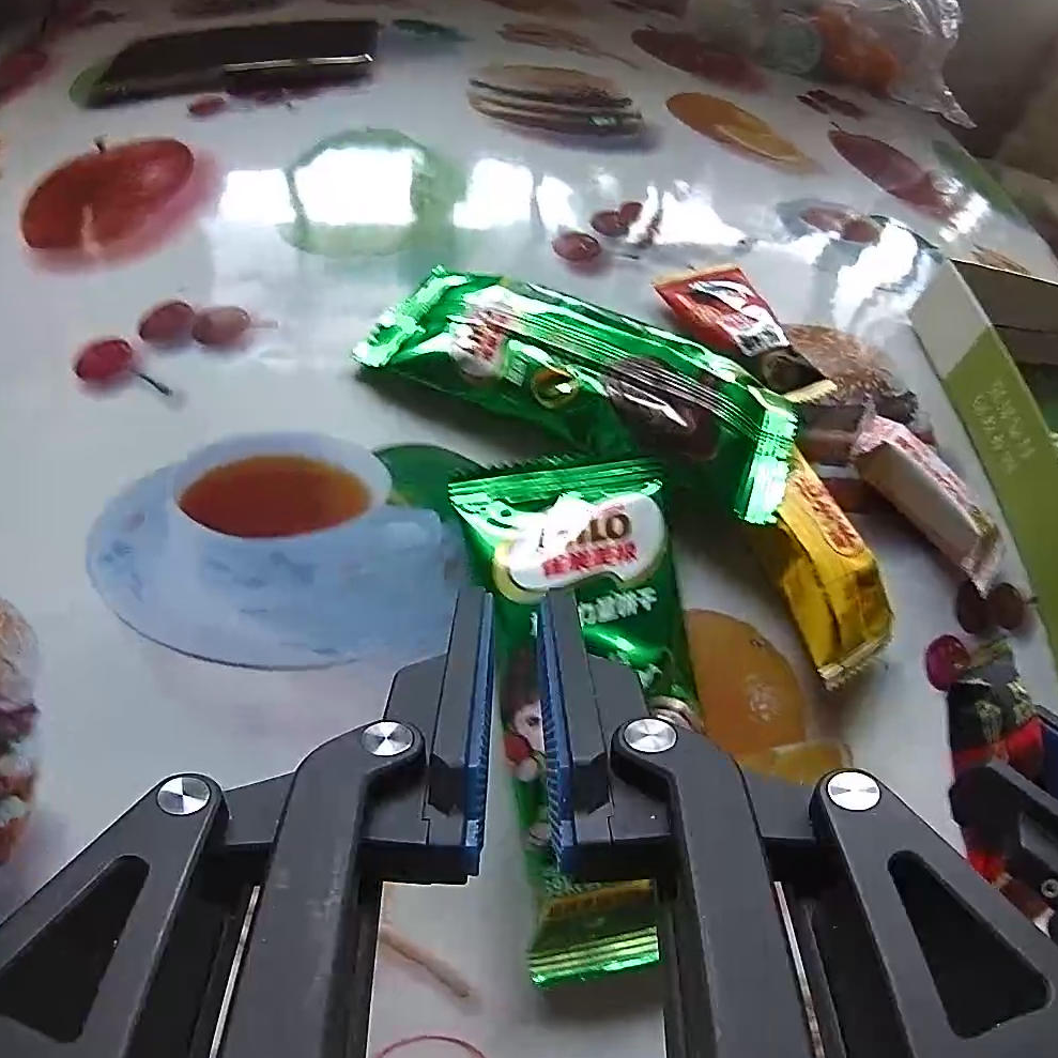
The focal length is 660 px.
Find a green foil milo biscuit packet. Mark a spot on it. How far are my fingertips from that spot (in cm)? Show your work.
Where the fingertips would meet: at (506, 615), depth ≈ 13.1 cm
Green foil milo biscuit packet: at (610, 383), depth ≈ 18.1 cm
Forward = object depth − fingertip depth = 18.1 − 13.1 = 5.0 cm
Right of the fingertips ≈ 2.9 cm
Down from the fingertips ≈ -5.1 cm
Straight-line distance = √(forward² + right² + down²) = √(5.0² + 2.9² + (-5.1)²) = 7.7 cm
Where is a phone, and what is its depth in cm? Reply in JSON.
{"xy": [307, 49], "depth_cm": 30.3}
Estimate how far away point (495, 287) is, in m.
0.20
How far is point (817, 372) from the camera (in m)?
0.21
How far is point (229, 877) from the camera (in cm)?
6.3
